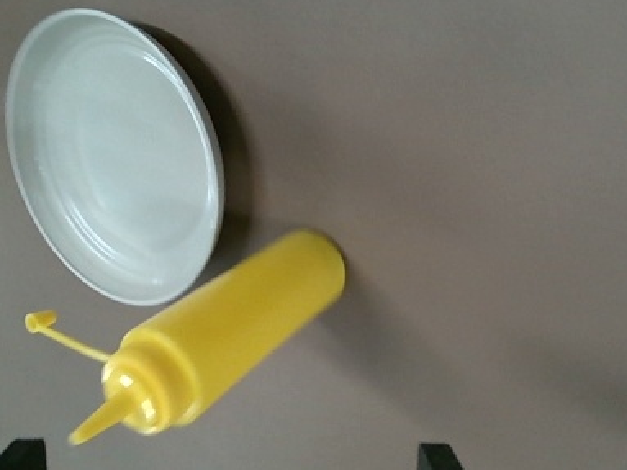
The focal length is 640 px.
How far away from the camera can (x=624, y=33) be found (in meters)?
0.259

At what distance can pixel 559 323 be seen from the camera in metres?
0.311

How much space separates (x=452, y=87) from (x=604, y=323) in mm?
130

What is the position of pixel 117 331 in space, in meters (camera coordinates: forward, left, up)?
(0.503, 0.158, -0.078)

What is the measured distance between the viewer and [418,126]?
0.317m

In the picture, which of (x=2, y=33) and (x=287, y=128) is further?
(x=2, y=33)

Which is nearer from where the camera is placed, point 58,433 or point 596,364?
point 596,364

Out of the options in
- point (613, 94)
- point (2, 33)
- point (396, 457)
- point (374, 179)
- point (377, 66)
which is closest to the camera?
point (613, 94)

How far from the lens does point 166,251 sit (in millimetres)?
430

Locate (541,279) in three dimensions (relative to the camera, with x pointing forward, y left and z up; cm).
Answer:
(30.8, -10.8, -2.1)

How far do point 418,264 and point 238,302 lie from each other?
4.29 inches

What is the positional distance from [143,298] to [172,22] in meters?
0.185

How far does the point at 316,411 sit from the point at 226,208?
0.473 ft

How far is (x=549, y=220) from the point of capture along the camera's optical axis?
11.74 inches

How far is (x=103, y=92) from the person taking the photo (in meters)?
0.417

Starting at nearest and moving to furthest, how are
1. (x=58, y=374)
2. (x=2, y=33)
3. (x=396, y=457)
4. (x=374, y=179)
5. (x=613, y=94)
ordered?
(x=613, y=94), (x=374, y=179), (x=396, y=457), (x=2, y=33), (x=58, y=374)

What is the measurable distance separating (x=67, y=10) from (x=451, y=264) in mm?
276

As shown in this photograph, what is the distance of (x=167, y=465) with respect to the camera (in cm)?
52.3

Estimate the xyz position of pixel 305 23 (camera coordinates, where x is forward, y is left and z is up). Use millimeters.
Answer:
(330, 5, 111)

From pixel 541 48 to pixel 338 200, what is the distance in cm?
13.0

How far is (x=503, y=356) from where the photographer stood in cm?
33.1

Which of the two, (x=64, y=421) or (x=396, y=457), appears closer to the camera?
(x=396, y=457)

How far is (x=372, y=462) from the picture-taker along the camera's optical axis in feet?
1.319
